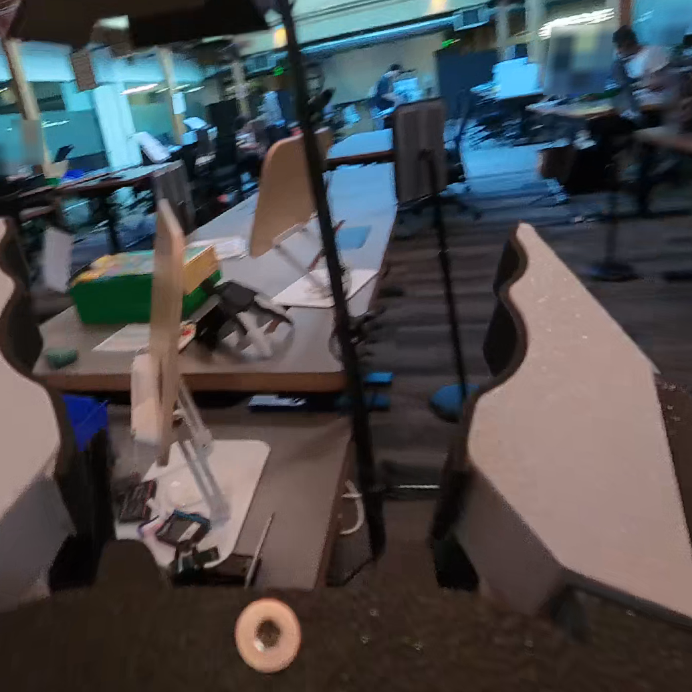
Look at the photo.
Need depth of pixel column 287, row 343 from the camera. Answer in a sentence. From where the picture was taken, pixel column 287, row 343 is about 94.2 cm away.
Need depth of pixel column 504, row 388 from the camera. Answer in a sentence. From where the picture was taken, pixel column 504, row 388 is about 8.7 cm away.
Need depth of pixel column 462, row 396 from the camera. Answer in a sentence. From where the picture was taken, pixel column 462, row 396 is about 209.9 cm away.
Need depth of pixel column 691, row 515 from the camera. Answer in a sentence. From where the picture was taken, pixel column 691, row 515 is about 7.6 cm away.
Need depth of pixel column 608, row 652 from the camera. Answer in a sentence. From where the picture was taken, pixel column 608, row 652 is about 6.2 cm away.
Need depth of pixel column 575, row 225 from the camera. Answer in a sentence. From where the picture was taken, pixel column 575, row 225 is about 410.5 cm away.
